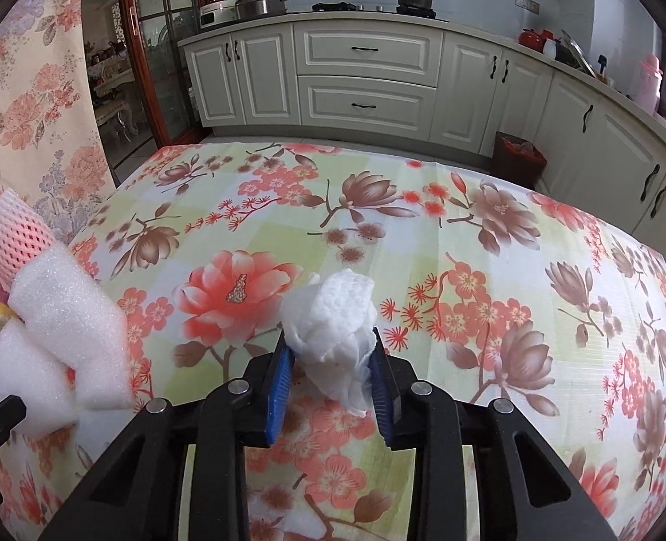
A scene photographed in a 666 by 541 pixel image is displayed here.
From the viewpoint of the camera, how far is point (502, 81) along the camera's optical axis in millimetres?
889

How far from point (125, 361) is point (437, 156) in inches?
62.18

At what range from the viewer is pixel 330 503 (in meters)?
0.093

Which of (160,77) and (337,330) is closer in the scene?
(337,330)

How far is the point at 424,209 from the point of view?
20.7 centimetres

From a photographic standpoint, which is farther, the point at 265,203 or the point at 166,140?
the point at 166,140

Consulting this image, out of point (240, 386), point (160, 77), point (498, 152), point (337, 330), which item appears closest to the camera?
point (240, 386)

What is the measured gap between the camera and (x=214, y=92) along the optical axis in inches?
52.94

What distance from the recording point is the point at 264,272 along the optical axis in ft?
0.573

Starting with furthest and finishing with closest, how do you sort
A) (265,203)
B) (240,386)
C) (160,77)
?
(160,77)
(265,203)
(240,386)

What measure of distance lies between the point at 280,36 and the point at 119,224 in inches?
55.31

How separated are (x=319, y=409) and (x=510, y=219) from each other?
0.704 feet

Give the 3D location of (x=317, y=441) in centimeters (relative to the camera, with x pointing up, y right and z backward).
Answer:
(-8.2, -0.7, -11.3)

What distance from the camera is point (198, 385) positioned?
129mm

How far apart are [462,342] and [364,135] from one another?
148.8cm

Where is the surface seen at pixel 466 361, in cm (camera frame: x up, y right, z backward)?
(-5.0, 7.4, -13.4)

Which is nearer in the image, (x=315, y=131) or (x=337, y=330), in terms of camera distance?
(x=337, y=330)

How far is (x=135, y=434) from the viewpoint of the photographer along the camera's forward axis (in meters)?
0.050

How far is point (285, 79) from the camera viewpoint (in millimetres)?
1217

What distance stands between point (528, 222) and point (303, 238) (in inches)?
7.87

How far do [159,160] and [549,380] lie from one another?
0.458m

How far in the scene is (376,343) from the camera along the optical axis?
0.349 feet

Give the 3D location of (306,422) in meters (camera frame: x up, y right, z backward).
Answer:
(-0.074, -0.012, -0.119)
